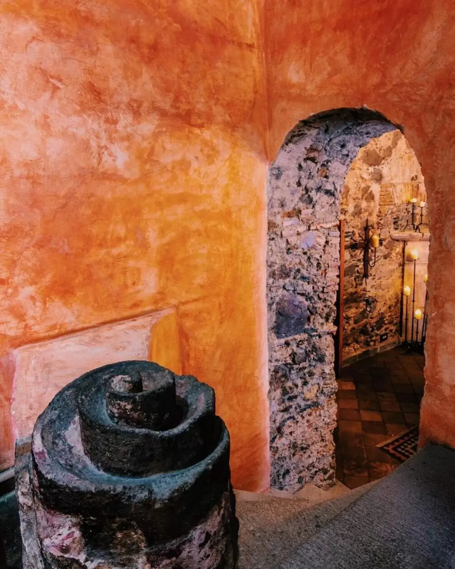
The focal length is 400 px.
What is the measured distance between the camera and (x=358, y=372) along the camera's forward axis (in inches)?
248

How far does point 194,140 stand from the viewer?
100 inches

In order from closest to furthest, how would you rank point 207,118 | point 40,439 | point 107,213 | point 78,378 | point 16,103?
point 40,439
point 78,378
point 16,103
point 107,213
point 207,118

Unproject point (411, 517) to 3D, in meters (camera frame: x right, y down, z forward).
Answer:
(0.80, 1.01, 1.73)

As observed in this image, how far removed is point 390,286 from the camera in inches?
265

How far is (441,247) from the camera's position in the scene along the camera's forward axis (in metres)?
2.04

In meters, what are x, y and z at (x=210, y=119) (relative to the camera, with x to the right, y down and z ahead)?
(-0.11, -1.08, 2.61)

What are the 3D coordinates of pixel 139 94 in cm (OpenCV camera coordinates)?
(-50, -107, 225)

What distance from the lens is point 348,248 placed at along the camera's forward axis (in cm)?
605

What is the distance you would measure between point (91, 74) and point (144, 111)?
1.09 ft

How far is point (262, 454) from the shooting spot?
329cm

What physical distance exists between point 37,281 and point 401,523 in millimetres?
2001

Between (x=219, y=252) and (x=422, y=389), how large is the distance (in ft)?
14.2

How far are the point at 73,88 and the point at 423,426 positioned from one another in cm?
262

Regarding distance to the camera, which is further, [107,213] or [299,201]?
[299,201]

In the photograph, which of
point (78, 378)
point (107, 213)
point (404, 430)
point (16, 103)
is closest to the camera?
point (78, 378)

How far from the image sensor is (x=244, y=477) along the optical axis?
10.4 ft

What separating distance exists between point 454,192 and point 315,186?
4.56ft

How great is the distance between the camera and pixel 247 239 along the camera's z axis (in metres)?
2.95

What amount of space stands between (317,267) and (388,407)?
9.69 ft

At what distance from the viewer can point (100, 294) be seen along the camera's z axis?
2213 mm

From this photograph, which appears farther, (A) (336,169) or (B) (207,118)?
(A) (336,169)
